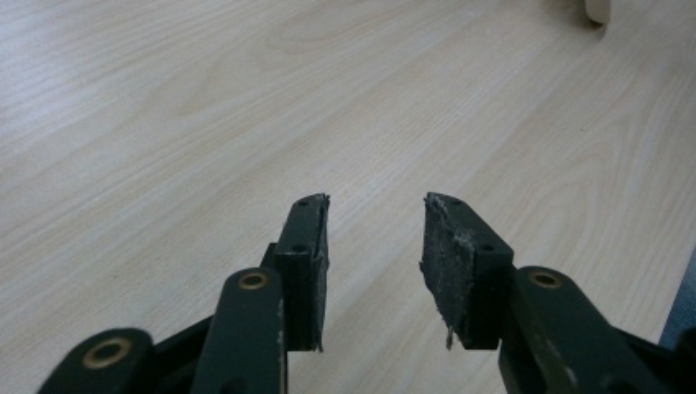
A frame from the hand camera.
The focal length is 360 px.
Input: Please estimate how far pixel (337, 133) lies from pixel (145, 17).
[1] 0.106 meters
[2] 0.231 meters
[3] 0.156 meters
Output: [3] 0.156 meters
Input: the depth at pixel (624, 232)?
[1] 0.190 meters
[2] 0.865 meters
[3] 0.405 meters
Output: [1] 0.190 meters
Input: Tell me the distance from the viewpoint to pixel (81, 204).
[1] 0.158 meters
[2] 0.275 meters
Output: [1] 0.158 meters
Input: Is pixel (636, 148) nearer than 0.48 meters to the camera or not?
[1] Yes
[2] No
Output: [1] Yes
